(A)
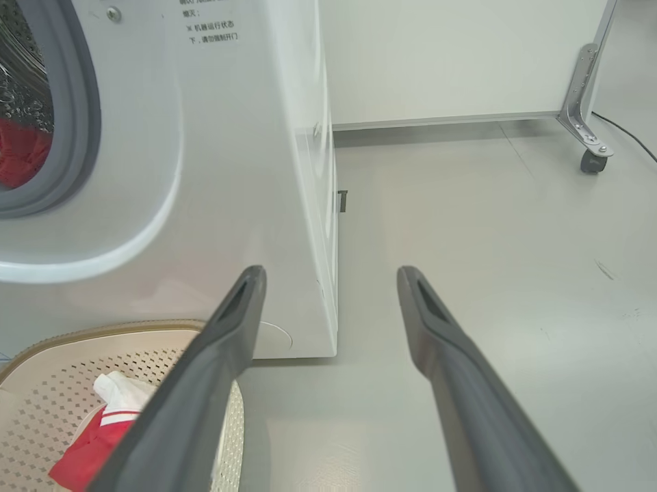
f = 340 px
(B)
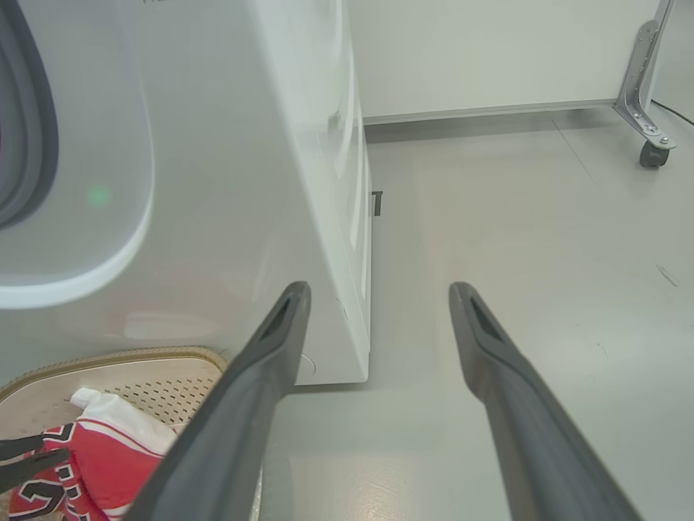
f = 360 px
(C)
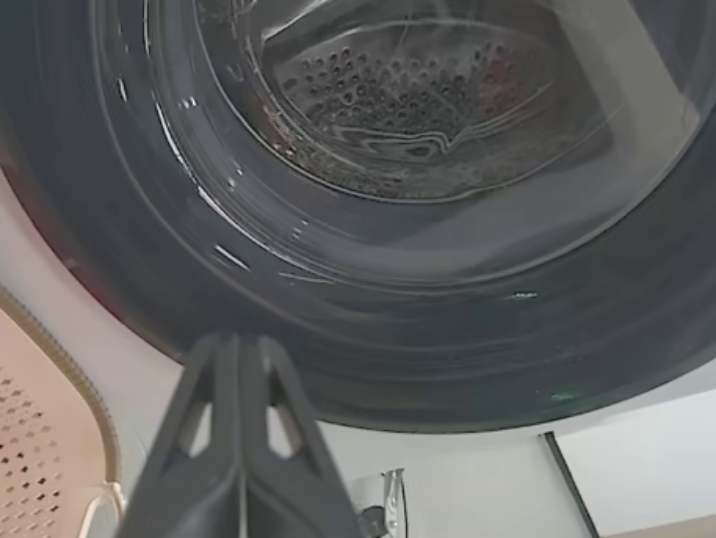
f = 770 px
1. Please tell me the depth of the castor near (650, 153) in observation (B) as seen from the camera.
Around 615 millimeters.
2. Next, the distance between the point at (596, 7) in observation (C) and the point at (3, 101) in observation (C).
Around 294 millimeters.
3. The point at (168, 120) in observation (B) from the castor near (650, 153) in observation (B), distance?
Around 796 millimeters.
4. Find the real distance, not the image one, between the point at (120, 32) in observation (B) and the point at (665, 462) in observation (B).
Around 538 millimeters.
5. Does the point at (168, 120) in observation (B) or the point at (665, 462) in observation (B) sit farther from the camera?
The point at (665, 462) in observation (B).
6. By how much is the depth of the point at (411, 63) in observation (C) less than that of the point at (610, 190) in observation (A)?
247 millimeters.
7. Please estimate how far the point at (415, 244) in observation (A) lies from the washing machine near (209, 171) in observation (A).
Around 444 millimeters.
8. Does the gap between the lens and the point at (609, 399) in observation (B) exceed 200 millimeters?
Yes.
